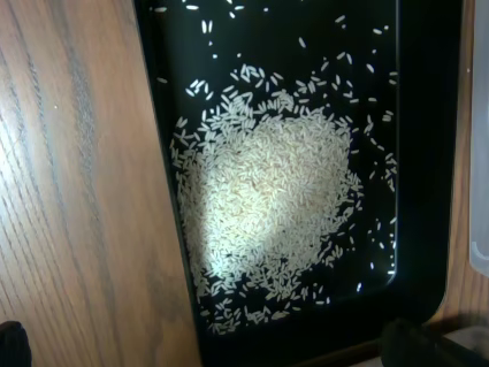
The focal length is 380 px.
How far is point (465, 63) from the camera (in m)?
0.270
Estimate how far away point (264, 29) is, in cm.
22.9
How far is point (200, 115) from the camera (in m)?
0.235
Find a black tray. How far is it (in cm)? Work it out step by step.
Location: (244, 354)
Edge pixels: (170, 190), (450, 190)
Size in the image = 450 - 170 = 280 px
Real size ≈ 19.2 cm
Depth = focal length · real size / size in the image = 380 · 19.2 / 280 = 26.1 cm
